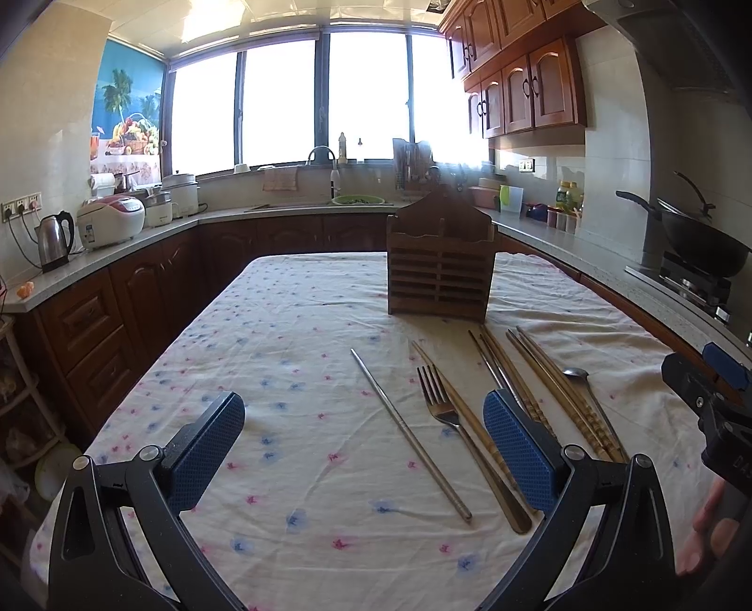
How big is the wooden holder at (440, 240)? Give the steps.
True span ~ 14.3 cm
Opposite edges: (386, 248), (494, 258)
Span in the image = sqrt((494 - 386)**2 + (258 - 248)**2) = 108 px
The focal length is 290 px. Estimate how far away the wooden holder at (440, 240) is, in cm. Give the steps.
Distance = focal length * true span / span in the image = 290 * 14.3 / 108 = 38.4 cm
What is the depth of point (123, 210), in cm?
83.4
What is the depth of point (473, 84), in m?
1.410
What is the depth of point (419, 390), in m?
0.263
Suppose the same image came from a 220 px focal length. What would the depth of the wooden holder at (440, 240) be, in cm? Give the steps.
Distance = focal length * true span / span in the image = 220 * 14.3 / 108 = 29.1 cm
